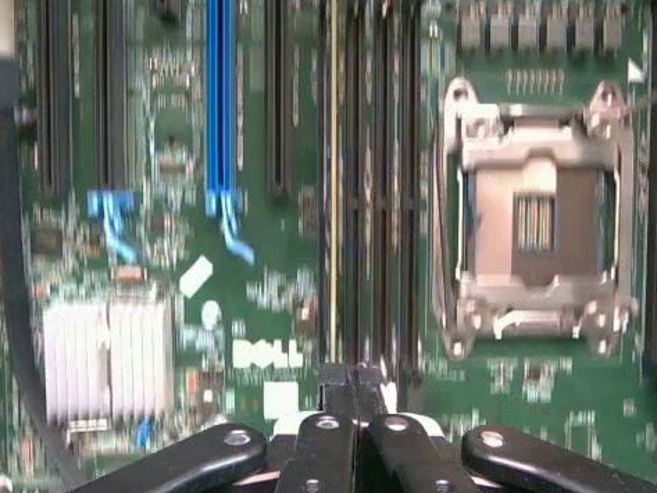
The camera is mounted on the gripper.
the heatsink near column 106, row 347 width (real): 5 cm
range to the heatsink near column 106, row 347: 20 cm
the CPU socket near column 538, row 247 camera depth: 20 cm
